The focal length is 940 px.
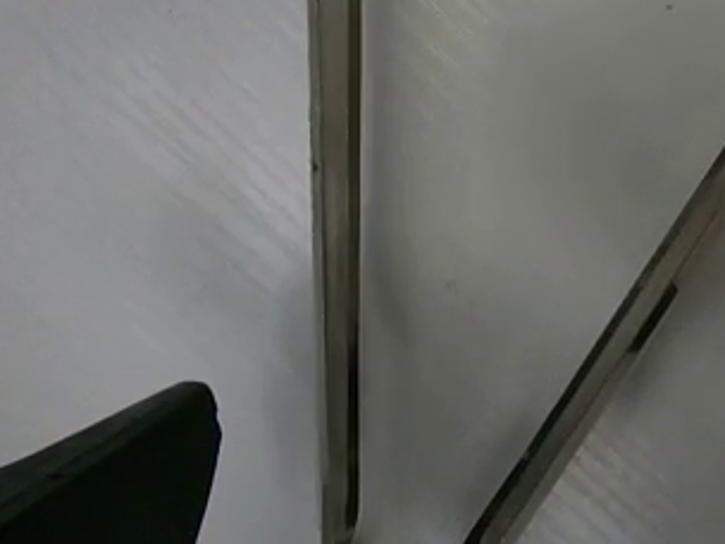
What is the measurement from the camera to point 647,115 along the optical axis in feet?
0.466

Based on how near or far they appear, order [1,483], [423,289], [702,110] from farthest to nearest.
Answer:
[423,289]
[702,110]
[1,483]

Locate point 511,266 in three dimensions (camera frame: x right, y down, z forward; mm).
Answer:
(25, -1, 155)

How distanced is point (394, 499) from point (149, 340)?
5.3 centimetres

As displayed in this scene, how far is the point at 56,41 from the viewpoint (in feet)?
0.543

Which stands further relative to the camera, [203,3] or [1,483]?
[203,3]

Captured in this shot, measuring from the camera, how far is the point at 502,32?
145 mm

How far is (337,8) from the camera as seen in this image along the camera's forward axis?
0.150 m

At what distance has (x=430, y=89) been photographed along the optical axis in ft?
0.493

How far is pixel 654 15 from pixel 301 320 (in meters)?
0.079

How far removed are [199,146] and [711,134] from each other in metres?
0.085

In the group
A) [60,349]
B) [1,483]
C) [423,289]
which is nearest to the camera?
[1,483]

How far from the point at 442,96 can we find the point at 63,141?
0.220 feet

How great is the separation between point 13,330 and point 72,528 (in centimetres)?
8.4

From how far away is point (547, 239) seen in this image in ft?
0.498

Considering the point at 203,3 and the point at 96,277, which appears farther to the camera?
the point at 96,277

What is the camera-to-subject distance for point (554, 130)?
0.147m

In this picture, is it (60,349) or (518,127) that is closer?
(518,127)

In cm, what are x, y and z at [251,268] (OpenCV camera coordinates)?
(-1.9, -0.1, 16.8)

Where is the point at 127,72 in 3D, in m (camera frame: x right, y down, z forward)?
(-0.038, -0.033, 0.164)

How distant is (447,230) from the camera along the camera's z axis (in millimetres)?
156

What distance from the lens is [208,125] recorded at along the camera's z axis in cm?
16.2

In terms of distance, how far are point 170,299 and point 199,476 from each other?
0.122 feet
